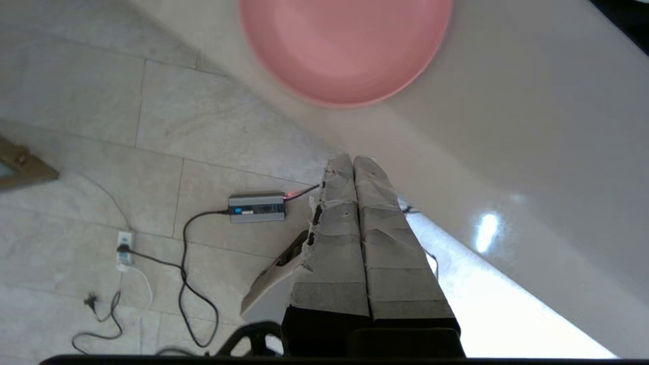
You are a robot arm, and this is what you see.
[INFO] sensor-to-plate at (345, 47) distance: 0.33m
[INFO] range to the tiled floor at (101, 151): 1.23m
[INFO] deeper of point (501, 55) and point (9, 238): point (9, 238)
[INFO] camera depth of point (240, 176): 1.27m
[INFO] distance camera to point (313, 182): 1.28m
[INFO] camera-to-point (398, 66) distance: 0.32m
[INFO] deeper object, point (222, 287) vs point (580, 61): point (222, 287)
